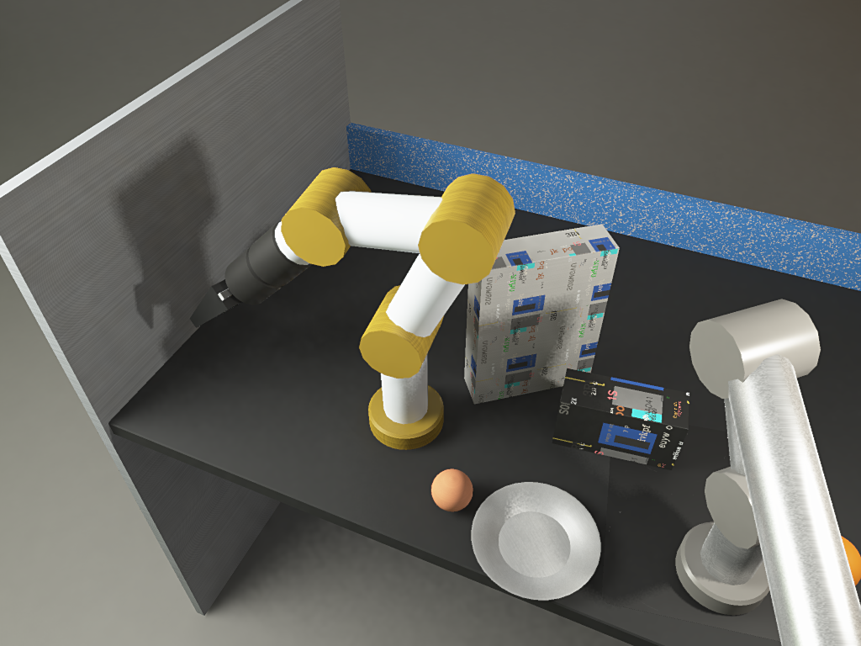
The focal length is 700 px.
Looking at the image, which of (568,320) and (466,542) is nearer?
(466,542)

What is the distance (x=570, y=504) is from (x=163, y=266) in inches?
28.00

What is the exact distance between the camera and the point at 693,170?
9.302 ft

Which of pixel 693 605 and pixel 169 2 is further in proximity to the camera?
pixel 169 2

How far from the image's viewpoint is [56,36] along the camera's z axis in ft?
12.566

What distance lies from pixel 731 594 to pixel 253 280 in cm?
72.1

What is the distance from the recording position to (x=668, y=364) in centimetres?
116.5

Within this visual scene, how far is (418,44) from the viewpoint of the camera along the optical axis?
3.734 m

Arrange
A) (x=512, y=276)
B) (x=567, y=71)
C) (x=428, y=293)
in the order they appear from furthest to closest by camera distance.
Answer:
(x=567, y=71)
(x=512, y=276)
(x=428, y=293)

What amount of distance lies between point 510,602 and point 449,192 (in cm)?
110.6

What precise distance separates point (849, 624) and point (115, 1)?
15.691ft

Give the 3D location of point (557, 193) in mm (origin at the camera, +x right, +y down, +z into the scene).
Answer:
(256, -261, 1423)

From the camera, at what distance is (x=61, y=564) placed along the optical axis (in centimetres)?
163.6

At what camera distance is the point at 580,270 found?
0.961 meters

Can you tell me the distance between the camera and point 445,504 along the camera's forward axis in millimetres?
940

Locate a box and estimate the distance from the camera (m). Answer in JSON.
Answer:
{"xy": [621, 419], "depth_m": 0.972}

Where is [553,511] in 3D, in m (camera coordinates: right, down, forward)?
(0.169, 0.258, 0.962)

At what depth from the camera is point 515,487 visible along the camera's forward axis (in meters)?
0.976
